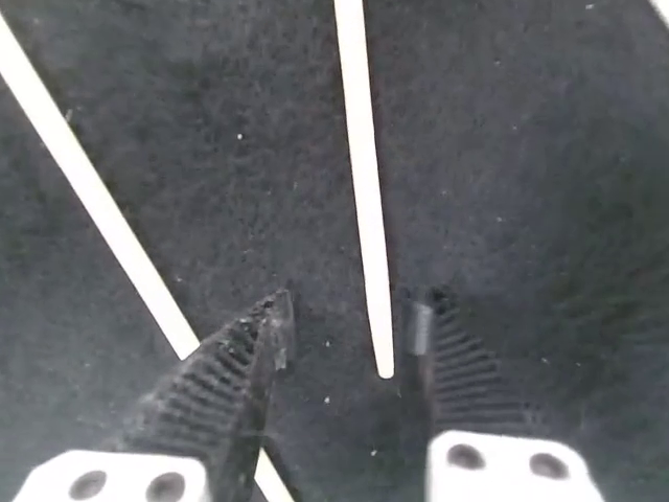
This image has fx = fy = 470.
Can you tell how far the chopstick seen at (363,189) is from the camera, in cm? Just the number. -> 11.4
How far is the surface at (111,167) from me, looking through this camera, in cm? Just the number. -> 11.1
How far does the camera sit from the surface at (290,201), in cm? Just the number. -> 11.4
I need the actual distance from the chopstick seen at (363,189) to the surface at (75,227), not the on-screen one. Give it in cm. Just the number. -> 6.9
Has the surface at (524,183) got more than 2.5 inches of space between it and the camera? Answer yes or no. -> Yes.
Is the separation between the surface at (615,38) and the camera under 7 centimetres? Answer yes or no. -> No.
